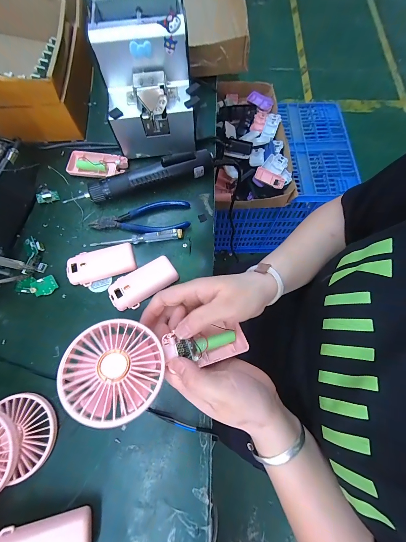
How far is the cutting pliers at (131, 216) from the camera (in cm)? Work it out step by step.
Edge pixels: (99, 218), (189, 208)
Real size parallel to the image plane ≈ 14.2 cm
Size in pixels = √((189 - 99)² + (218 - 208)²) = 91 px
Focal length ≈ 240 px
Depth = focal length · real size / size in pixels = 240 · 14.2 / 91 = 37.5 cm
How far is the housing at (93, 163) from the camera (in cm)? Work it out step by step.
Edge pixels: (67, 162), (127, 168)
Real size parallel to the image plane ≈ 10.1 cm
Size in pixels = √((127 - 67)² + (168 - 162)²) = 60 px
Depth = focal length · real size / size in pixels = 240 · 10.1 / 60 = 40.4 cm
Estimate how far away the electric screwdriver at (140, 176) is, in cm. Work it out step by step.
Edge pixels: (63, 202), (214, 163)
Real size parallel to the image plane ≈ 24.7 cm
Size in pixels = √((214 - 63)² + (202 - 163)²) = 156 px
Depth = focal length · real size / size in pixels = 240 · 24.7 / 156 = 38.0 cm
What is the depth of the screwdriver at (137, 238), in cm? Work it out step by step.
Edge pixels: (90, 243), (183, 233)
Real size parallel to the image plane ≈ 14.0 cm
Size in pixels = √((183 - 90)² + (243 - 233)²) = 94 px
Depth = focal length · real size / size in pixels = 240 · 14.0 / 94 = 35.7 cm
